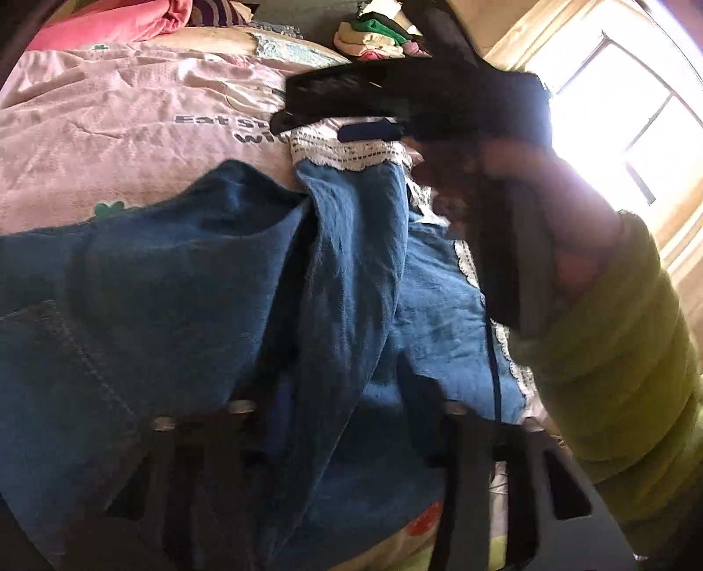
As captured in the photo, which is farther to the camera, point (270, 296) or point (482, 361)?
point (482, 361)

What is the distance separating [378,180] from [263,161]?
9.4 cm

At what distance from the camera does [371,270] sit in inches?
5.92

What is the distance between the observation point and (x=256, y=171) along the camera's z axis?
148 millimetres

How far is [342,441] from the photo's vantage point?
10.5 centimetres

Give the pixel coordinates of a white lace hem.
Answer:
(346, 151)

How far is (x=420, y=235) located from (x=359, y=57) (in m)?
1.607

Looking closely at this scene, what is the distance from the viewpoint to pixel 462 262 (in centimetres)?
25.3

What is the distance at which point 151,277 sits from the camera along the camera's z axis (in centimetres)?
9.0

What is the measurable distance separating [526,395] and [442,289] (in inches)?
5.54

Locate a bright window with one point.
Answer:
[623, 114]

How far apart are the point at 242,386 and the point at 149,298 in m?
0.052

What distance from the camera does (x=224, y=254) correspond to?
0.104 metres

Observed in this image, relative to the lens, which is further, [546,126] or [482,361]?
[482,361]

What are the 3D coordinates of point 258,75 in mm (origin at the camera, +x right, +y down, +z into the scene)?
(-137, -323, 295)

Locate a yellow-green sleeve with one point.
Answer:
(615, 352)

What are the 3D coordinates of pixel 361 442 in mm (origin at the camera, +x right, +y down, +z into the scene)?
(6, 70, 109)

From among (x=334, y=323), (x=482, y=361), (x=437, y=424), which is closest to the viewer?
(x=437, y=424)

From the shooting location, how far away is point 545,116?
0.214 feet

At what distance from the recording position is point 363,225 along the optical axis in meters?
0.172
